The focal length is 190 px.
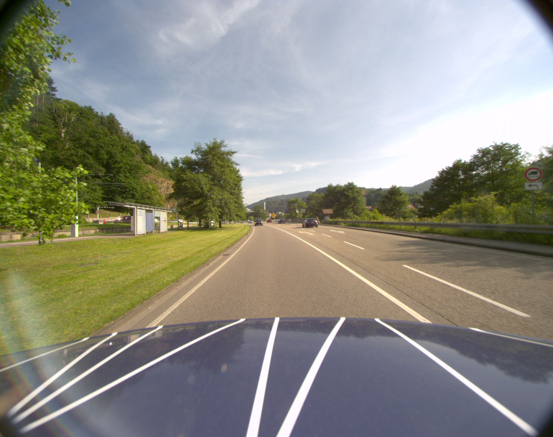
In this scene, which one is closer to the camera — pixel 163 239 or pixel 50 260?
pixel 50 260

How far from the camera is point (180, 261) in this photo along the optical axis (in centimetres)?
786

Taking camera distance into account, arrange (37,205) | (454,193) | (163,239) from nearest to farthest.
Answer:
(37,205) → (163,239) → (454,193)

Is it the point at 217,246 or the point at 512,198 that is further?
the point at 512,198

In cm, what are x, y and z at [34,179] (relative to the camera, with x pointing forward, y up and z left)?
(640, 134, 800)

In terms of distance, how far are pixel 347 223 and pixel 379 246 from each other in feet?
71.6

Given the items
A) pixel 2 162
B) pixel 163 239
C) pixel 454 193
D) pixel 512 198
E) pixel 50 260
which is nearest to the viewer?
pixel 2 162

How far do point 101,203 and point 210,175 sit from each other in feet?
179

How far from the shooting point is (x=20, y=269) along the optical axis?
750 centimetres

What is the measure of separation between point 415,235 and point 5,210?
17.8 metres

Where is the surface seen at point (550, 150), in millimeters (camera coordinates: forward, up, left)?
(9292, 3344, -13064)

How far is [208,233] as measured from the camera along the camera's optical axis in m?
24.5

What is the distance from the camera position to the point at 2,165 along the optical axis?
4.06 m

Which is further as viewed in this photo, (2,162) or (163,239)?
(163,239)

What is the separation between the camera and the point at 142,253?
35.2ft

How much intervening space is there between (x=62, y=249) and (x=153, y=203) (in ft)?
255

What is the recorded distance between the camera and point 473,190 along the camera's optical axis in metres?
27.5

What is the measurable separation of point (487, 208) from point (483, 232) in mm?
7431

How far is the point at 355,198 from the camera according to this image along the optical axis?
164ft

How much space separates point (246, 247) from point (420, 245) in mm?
9252

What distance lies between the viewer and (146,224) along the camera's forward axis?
740 inches

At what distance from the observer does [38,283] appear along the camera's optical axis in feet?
19.3

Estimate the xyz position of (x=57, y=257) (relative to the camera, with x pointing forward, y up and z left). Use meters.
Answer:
(9.72, -1.85, 11.03)
